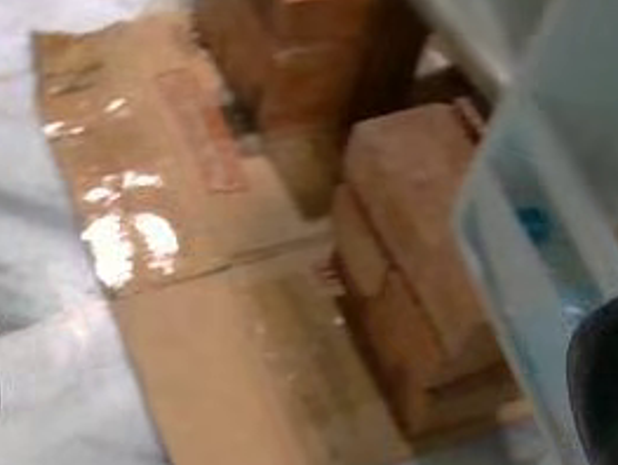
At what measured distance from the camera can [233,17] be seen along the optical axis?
100.3 cm

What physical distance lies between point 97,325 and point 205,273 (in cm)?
11.5

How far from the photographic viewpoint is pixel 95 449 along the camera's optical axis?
0.794m

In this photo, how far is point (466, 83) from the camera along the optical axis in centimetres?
83.3

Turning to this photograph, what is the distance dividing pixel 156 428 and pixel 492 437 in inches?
11.91

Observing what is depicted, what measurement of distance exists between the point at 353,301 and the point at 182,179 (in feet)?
0.731

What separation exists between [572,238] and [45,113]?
2.125ft

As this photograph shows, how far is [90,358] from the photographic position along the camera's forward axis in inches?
33.23

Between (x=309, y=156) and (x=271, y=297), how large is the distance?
0.183 m

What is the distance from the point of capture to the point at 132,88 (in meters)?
1.041

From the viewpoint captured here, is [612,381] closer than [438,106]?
Yes

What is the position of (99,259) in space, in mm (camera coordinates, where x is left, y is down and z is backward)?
(202, 27, -904)

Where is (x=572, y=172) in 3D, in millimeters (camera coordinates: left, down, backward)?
(-138, -31, -523)

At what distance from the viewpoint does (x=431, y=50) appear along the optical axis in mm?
1041

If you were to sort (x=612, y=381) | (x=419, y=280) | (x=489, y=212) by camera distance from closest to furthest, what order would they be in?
(x=612, y=381) < (x=489, y=212) < (x=419, y=280)

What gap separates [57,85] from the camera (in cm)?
102.7

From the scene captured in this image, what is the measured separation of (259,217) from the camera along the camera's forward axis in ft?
3.154

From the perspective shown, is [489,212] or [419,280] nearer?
[489,212]

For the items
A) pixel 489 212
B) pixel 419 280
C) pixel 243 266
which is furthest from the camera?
pixel 243 266

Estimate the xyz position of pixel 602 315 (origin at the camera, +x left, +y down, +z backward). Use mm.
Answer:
(-30, 9, -100)

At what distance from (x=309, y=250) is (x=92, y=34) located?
37.0 cm

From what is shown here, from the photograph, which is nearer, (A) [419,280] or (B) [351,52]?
(A) [419,280]

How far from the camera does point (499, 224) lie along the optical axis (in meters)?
0.574
